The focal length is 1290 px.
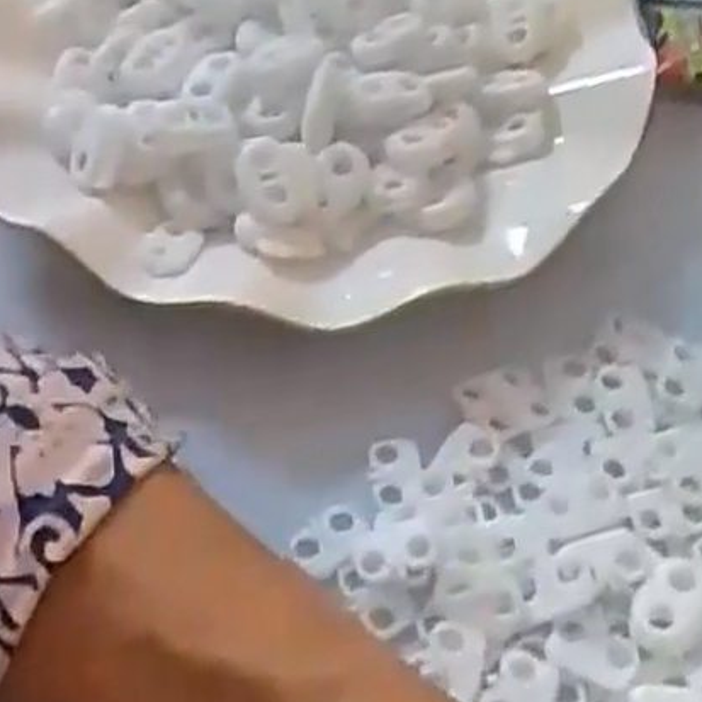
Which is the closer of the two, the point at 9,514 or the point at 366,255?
the point at 9,514

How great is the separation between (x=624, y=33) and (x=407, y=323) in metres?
0.120

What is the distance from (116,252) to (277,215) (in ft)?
0.132

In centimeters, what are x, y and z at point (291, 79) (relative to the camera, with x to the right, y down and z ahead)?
(-1.5, -7.1, 33.3)

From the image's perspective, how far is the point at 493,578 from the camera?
283 millimetres

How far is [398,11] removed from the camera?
0.350 m

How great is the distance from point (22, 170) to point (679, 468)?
0.581ft

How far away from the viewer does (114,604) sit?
22.8 cm

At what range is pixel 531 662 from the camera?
10.92 inches

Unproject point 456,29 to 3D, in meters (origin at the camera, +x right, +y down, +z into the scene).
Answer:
(0.029, -0.088, 0.350)

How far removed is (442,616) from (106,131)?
146mm

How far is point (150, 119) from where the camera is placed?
0.326 m

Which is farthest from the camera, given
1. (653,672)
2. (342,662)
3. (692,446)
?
(692,446)

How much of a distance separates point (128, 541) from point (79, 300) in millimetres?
98

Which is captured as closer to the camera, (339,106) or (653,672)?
(653,672)

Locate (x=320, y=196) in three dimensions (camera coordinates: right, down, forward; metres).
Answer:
(-0.008, -0.038, 0.318)

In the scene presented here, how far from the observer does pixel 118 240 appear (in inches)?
12.22

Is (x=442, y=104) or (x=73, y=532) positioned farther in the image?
(x=442, y=104)

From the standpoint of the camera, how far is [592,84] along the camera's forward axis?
35.4 centimetres

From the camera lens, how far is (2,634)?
9.07 inches

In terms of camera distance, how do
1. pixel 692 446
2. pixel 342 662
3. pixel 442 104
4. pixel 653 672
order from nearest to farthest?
pixel 342 662, pixel 653 672, pixel 692 446, pixel 442 104

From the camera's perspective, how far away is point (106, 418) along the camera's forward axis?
0.256 metres
